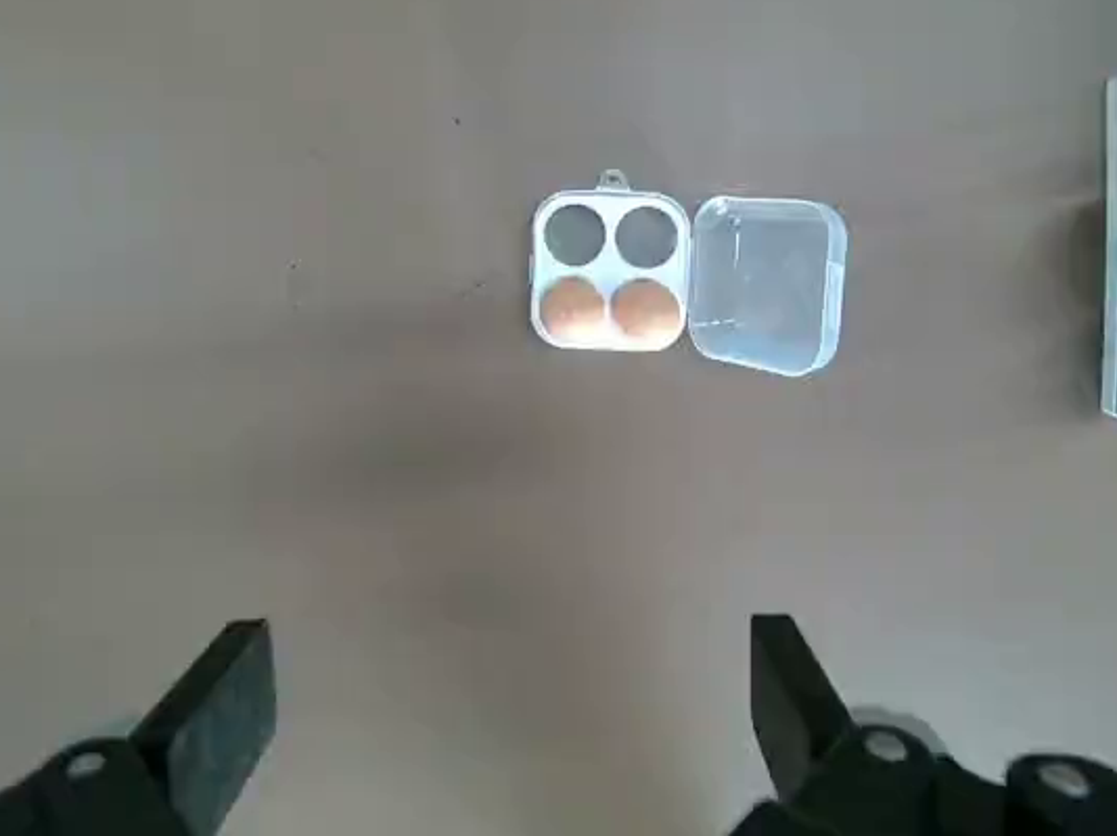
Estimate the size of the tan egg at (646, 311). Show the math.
Physical size ≈ 4.9 cm
Endpoints: (622, 287), (675, 340)
Size in the image = sqrt((675 - 622)^2 + (340 - 287)^2) = 75 px
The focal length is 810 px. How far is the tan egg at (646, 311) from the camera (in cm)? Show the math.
Distance from the camera = focal length * physical size / size in the image = 810 * 4.9 / 75 = 52.9 cm
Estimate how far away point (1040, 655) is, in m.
0.589
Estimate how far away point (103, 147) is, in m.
0.569
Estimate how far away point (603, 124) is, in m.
0.546
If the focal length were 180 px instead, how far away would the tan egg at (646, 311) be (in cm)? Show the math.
Distance from the camera = focal length * physical size / size in the image = 180 * 4.9 / 75 = 11.8 cm
